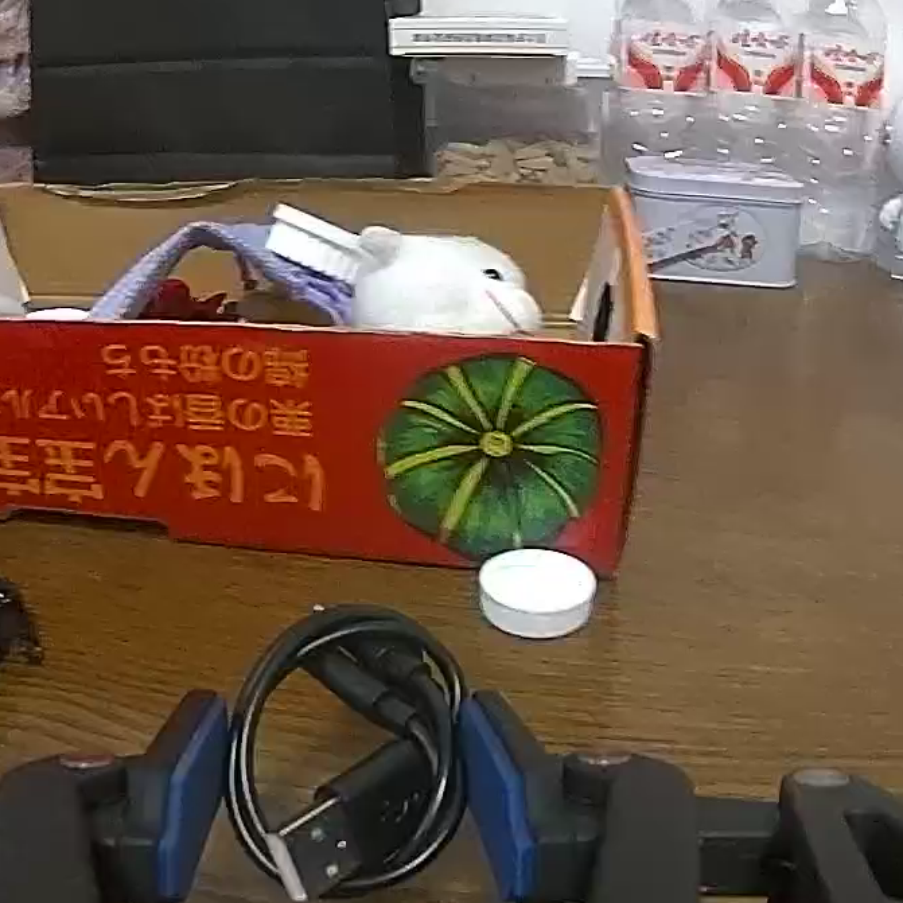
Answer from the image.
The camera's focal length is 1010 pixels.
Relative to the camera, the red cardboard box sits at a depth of 27.4 cm.
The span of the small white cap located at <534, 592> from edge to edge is 3.0 cm.
